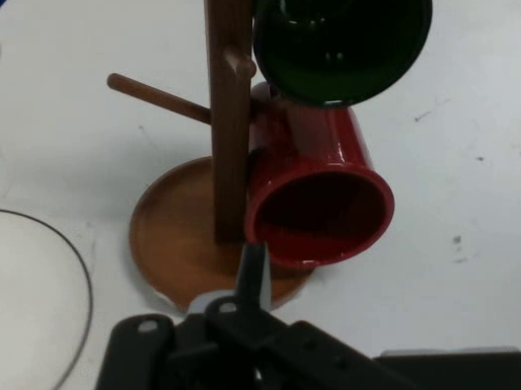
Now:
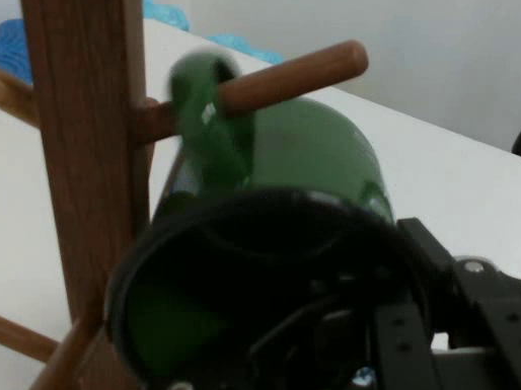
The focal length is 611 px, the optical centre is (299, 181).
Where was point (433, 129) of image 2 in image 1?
out of view
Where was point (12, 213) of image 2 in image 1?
[57, 78]
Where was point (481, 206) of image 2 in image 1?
hidden
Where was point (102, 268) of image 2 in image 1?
[235, 13]
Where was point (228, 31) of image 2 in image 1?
out of view
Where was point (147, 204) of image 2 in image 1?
out of view
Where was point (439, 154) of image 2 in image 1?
out of view
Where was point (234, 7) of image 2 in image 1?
out of view
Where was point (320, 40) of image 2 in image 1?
out of view
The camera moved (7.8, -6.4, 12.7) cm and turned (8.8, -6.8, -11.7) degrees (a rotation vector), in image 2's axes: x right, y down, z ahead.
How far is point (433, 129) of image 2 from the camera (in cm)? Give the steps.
Match in image 1: out of view, so can't triangulate
Depth ≈ 63.9 cm
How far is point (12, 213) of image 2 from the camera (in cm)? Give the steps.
Match in image 1: (57, 78)
Lens distortion: small
With the camera's turn undone = (57, 78) rotated by (-8.8, 6.8, 11.7) degrees = (156, 137)
Shift in x = 156 - 12 = 144 px
Pixels from centre = 156 - 299 = -143 px
Depth = (focal length × move right - pixels from centre × move ahead) / shift = (611 × 7.8 - (-143) × 12.7) / 144 = (4765.8 - (-1816.1)) / 144 = 6581.9 / 144 = 45.7 cm
